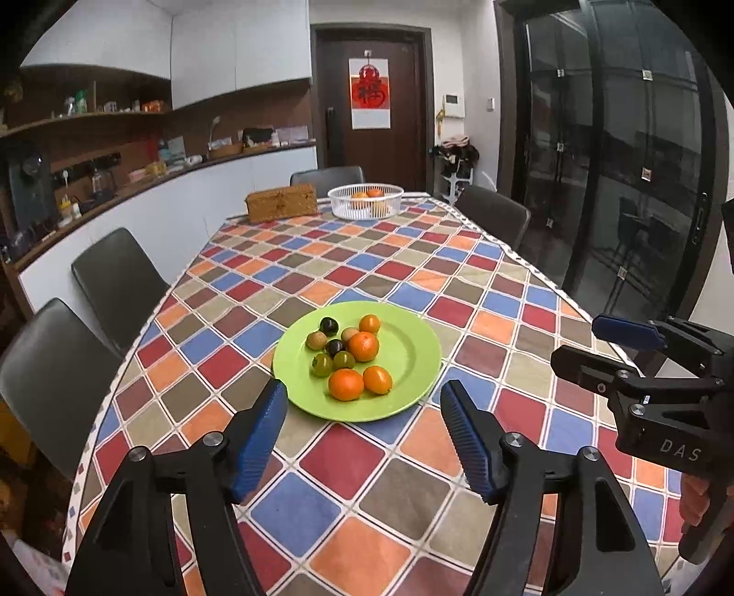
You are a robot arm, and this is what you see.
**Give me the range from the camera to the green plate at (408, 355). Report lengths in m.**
0.374 m

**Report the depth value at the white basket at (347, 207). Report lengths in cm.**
86.5 cm

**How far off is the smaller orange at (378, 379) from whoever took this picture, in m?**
0.313 m

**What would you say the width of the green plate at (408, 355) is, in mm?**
215 mm

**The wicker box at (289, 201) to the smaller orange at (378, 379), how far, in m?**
0.809 m

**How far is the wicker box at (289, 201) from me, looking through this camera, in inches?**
36.0 in

